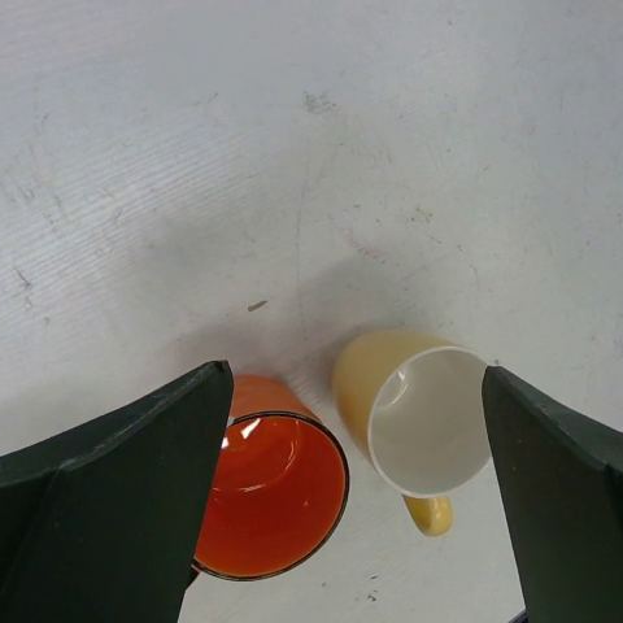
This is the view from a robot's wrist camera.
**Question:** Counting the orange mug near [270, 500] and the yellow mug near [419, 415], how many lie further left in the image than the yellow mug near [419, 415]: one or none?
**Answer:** one

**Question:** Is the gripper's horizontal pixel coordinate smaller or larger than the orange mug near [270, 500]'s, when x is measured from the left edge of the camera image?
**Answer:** larger

